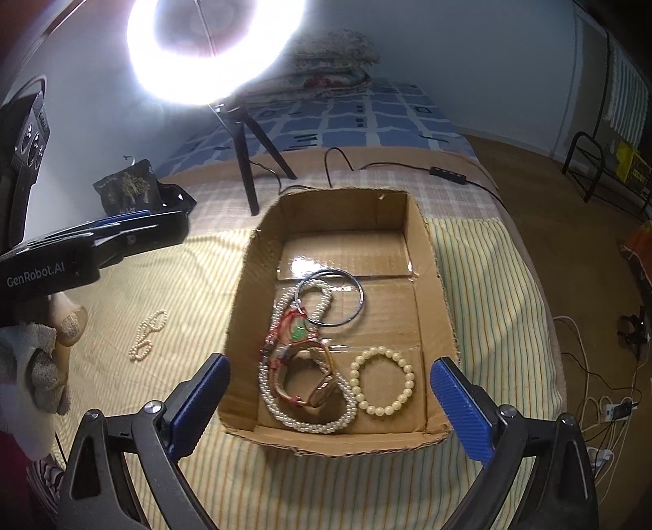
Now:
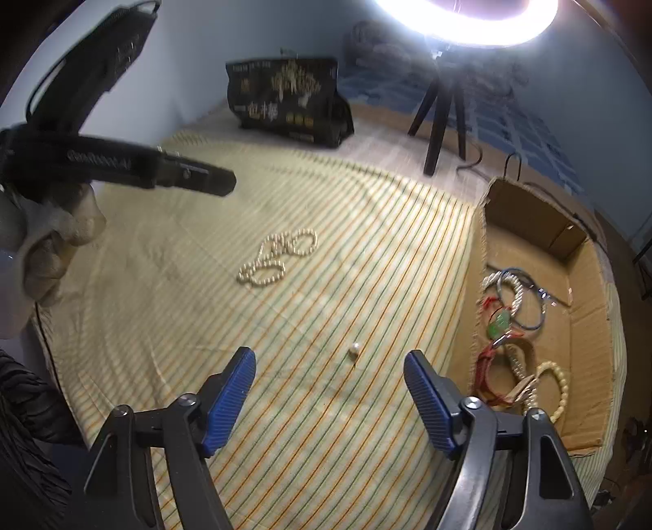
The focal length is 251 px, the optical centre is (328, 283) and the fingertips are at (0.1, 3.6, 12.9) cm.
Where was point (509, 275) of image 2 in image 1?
[311, 281]
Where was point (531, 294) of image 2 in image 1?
[349, 286]
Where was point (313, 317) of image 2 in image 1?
[169, 371]
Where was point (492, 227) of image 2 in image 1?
[303, 237]
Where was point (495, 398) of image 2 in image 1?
[289, 402]
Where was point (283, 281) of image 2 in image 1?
[151, 351]
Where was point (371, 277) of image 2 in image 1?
[199, 330]
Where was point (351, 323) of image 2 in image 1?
[189, 368]
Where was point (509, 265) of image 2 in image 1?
[317, 268]
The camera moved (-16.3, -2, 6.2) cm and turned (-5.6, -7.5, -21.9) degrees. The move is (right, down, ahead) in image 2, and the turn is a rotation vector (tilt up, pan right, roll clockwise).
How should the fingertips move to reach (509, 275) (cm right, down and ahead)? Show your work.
Match in image 1: (311, 281)
Lens distortion: too large to triangulate
Estimated depth ≈ 21.1 cm
Right of the camera ≈ 18.9 cm
Down from the camera ≈ -0.8 cm
Offset = (right, down, depth) - fingertips = (18.9, -0.8, 21.1) - (0.1, 3.6, 12.9) = (18.8, -4.4, 8.2) cm
Between the fingers? no
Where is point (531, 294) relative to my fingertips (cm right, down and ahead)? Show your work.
Match in image 1: (349, 286)
Lens distortion: too large to triangulate
Estimated depth ≈ 20.5 cm
Right of the camera ≈ 21.9 cm
Down from the camera ≈ 1.3 cm
Offset = (right, down, depth) - fingertips = (21.9, 1.3, 20.5) - (0.1, 3.6, 12.9) = (21.8, -2.3, 7.6) cm
Between the fingers? no
